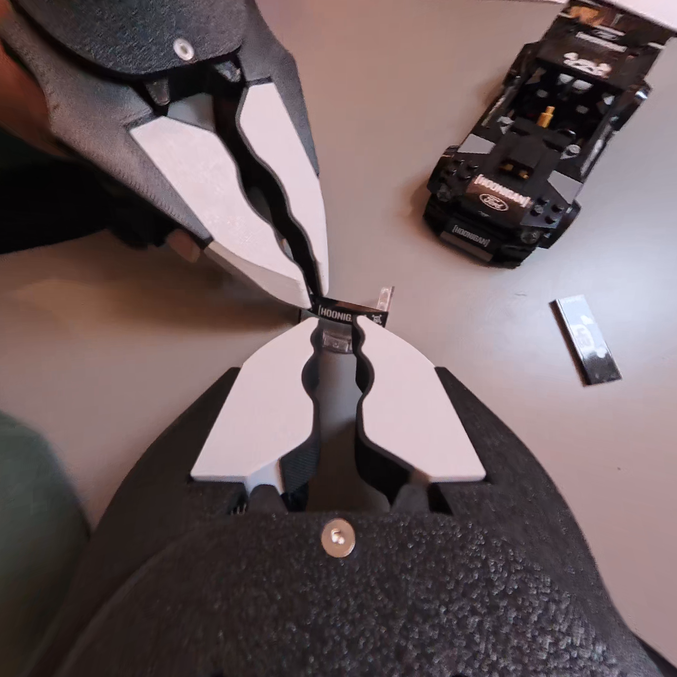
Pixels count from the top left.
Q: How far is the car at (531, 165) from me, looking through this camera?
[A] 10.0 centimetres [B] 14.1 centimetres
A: B
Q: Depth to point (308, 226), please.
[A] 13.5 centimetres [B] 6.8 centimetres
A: A
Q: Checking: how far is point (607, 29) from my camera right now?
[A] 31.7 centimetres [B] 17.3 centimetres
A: B
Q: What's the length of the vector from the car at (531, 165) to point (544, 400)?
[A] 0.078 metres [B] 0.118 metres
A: B
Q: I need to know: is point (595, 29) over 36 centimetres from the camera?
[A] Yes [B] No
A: B
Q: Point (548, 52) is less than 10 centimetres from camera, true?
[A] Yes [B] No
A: B
